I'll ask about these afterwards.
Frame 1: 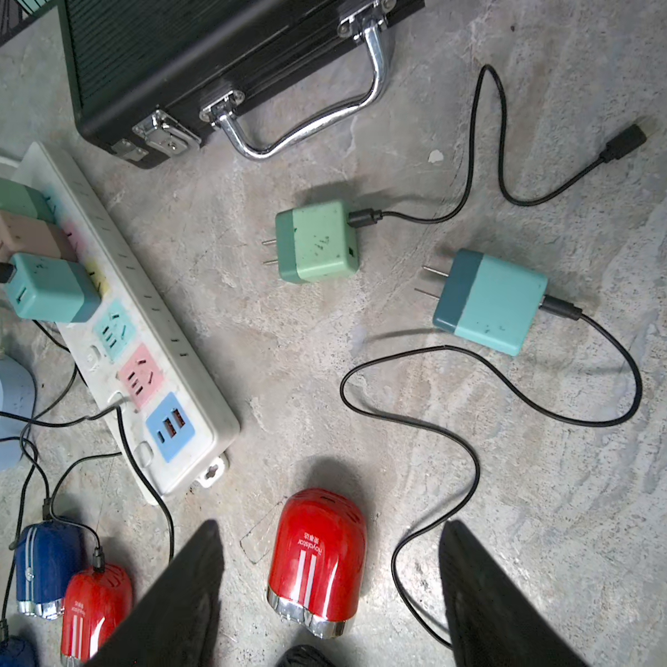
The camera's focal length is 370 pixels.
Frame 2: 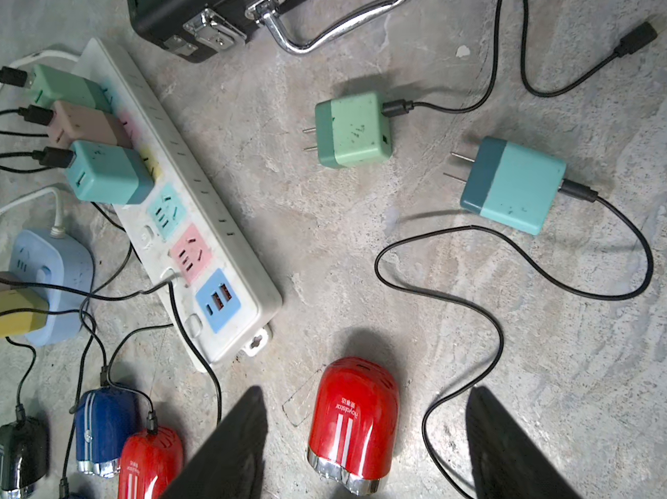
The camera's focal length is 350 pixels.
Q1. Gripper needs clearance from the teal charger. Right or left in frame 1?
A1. right

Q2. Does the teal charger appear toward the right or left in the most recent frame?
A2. left

